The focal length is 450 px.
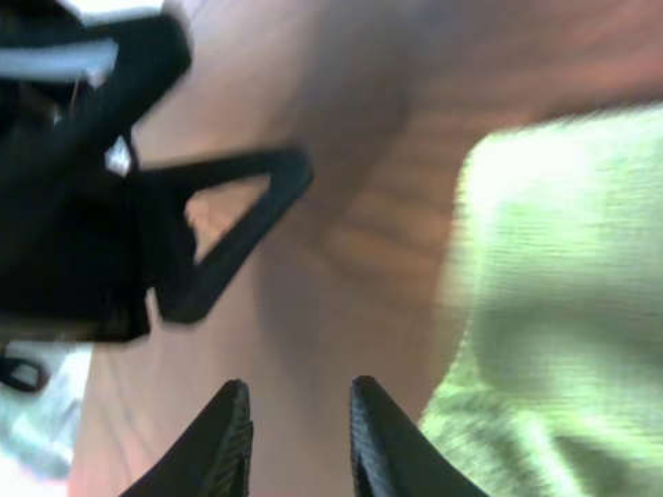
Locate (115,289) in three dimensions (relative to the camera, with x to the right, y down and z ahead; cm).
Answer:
(-7.7, 1.5, 15.3)

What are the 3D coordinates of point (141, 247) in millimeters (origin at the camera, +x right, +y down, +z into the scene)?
(-73, 0, 166)

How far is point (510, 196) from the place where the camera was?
11.0 centimetres

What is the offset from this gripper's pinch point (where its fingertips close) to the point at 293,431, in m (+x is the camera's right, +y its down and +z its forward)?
(-0.008, 0.045, 0.100)

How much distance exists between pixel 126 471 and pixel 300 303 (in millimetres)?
313

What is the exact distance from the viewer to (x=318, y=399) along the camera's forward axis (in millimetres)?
185

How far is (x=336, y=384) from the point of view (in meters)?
0.176

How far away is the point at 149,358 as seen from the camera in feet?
1.290

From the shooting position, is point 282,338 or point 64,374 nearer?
point 282,338

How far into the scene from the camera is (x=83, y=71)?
0.298 feet

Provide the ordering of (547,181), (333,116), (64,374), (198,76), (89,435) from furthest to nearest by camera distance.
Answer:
1. (64,374)
2. (89,435)
3. (198,76)
4. (333,116)
5. (547,181)

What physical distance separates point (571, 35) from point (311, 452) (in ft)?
0.549

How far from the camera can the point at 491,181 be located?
11.6cm

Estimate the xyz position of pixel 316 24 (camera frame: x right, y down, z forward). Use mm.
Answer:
(-8, -120, 239)

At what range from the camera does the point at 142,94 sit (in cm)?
8.3

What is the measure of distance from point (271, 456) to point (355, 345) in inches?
3.06

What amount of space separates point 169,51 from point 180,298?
94 millimetres

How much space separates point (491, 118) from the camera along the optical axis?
0.139 meters

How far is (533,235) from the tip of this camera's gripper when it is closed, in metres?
0.065

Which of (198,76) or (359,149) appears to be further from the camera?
(198,76)

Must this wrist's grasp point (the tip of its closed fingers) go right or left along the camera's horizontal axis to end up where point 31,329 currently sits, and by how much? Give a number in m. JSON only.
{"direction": "left", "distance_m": 0.073}

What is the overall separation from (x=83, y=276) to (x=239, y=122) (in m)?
0.196

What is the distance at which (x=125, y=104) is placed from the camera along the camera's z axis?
81 mm

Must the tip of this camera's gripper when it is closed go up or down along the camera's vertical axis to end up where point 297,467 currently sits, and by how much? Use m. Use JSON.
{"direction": "down", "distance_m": 0.058}

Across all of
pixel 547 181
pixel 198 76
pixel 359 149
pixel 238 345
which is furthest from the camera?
pixel 198 76

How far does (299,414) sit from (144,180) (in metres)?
0.118
